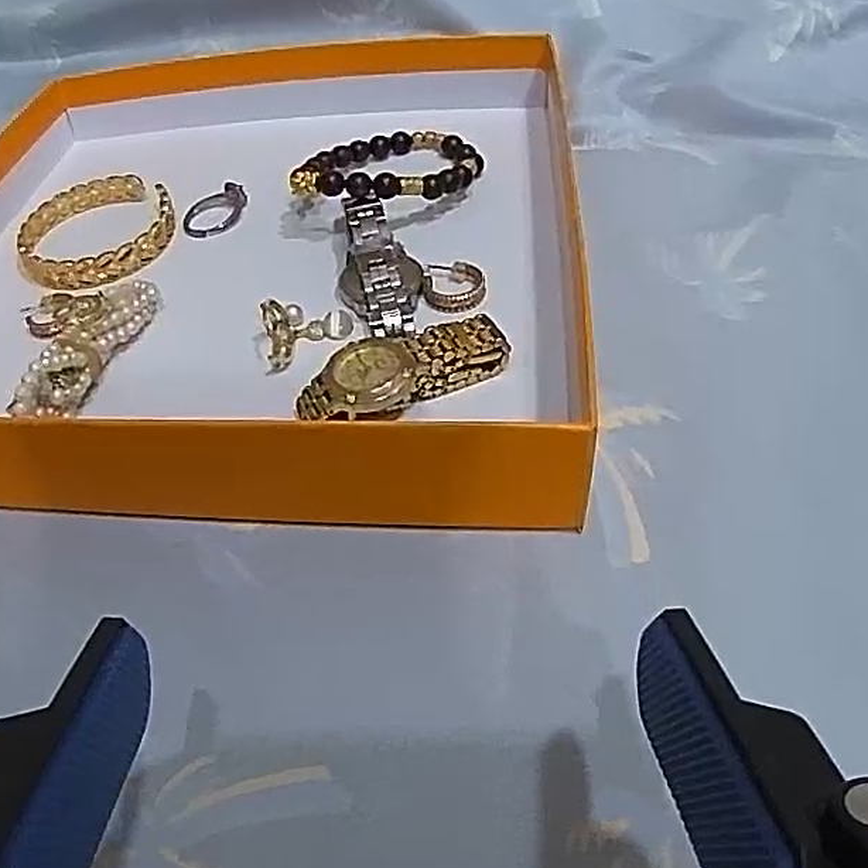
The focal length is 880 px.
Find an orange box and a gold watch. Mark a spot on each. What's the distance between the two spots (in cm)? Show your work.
Orange box: at (197, 397), depth ≈ 22.4 cm
Gold watch: at (371, 378), depth ≈ 20.8 cm
Gap across the image ≈ 4.6 cm
Depth gap = 22.4 − 20.8 = 1.6 cm
Distance = √(gap across the image² + depth gap²) = √(4.6² + 1.6²) = 4.9 cm
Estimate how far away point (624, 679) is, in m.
0.153
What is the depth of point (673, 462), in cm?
19.2
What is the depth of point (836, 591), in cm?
16.0
